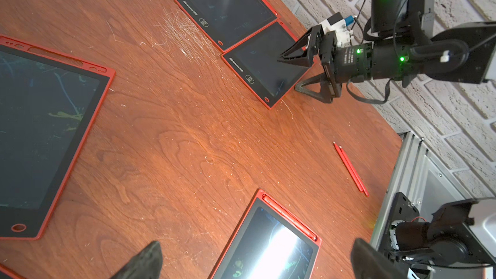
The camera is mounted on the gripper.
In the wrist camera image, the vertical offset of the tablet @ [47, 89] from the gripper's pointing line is 2.4 centimeters up.
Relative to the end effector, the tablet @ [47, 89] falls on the left.
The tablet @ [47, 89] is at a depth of 25.7 centimeters.
